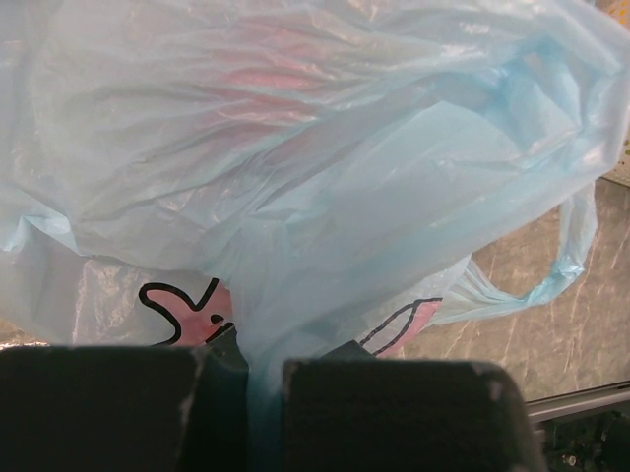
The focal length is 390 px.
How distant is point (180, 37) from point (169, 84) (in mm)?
26

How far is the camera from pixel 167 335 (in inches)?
8.69

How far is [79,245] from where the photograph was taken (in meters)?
0.214

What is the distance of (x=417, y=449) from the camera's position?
0.029 metres

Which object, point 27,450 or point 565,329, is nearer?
point 27,450

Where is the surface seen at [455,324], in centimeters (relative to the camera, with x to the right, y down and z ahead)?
(12.8, 7.8, 34.8)

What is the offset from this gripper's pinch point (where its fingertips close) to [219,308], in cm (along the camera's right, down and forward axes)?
(-4.7, 2.2, 6.7)

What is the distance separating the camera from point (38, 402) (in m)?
0.031

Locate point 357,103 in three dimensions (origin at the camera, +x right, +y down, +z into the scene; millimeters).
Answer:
(27, -82, 234)

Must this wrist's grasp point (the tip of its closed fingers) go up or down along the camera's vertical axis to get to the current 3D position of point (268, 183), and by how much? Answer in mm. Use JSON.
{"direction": "up", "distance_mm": 50}

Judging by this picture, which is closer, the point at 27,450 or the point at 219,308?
the point at 27,450

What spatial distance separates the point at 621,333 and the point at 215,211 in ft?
1.703

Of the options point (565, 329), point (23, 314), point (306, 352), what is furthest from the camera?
point (565, 329)

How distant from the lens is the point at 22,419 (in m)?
0.030

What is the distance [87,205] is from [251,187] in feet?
0.299

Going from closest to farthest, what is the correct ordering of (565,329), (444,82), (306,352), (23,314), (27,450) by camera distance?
(27,450) → (306,352) → (23,314) → (444,82) → (565,329)

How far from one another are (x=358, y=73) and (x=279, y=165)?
0.255ft

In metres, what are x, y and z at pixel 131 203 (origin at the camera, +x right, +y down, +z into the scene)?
(-0.103, -0.020, 0.216)

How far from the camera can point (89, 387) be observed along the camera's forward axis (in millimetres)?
32

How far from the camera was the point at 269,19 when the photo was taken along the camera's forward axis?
0.728 feet

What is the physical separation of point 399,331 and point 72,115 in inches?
8.66

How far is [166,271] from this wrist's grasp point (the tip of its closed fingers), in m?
0.106

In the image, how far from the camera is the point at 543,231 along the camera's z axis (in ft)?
1.347

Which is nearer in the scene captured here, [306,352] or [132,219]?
[306,352]

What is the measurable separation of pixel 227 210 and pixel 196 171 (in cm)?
3.1

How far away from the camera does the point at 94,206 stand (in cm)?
21.3

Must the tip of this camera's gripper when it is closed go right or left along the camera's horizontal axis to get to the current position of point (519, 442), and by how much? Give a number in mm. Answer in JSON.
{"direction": "right", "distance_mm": 22}
